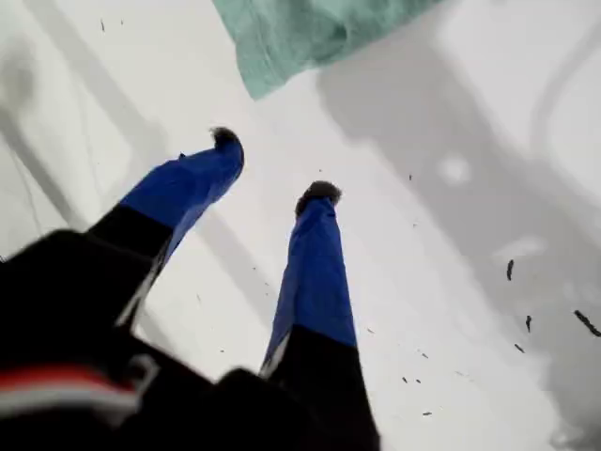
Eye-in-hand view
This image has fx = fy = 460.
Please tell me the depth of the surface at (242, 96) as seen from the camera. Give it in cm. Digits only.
27.8
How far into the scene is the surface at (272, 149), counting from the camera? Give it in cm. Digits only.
28.2
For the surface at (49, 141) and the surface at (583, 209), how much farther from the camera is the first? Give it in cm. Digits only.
20.6
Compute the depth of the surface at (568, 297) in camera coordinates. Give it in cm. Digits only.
22.1
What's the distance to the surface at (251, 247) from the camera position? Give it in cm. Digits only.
32.7
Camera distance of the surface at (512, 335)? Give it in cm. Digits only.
24.5
